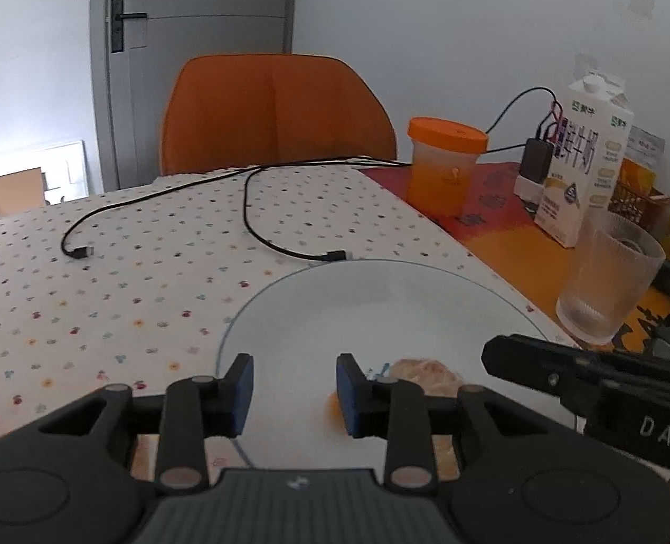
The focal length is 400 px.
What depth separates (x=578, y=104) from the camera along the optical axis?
383mm

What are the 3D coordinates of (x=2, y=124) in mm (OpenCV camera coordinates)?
(-1315, -603, 1067)

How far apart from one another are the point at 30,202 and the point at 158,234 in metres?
1.41

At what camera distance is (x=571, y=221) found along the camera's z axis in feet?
1.42

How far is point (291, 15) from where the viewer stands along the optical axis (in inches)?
58.21

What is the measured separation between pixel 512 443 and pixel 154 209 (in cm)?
43.0

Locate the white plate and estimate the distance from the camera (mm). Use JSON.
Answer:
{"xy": [381, 297], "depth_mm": 279}

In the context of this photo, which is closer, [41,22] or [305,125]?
[305,125]

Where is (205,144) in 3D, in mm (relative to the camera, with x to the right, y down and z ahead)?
(-221, -223, 630)

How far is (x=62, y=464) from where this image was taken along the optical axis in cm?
5.1

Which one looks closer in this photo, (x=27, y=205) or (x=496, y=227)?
(x=496, y=227)

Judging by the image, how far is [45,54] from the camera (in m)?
1.04

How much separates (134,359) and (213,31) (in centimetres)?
159.3

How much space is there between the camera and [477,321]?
0.865 feet

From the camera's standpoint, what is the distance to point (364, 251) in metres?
0.37

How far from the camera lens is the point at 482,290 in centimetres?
27.2

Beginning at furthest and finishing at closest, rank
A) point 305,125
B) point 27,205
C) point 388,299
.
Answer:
point 27,205, point 305,125, point 388,299

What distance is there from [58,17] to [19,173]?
0.66m
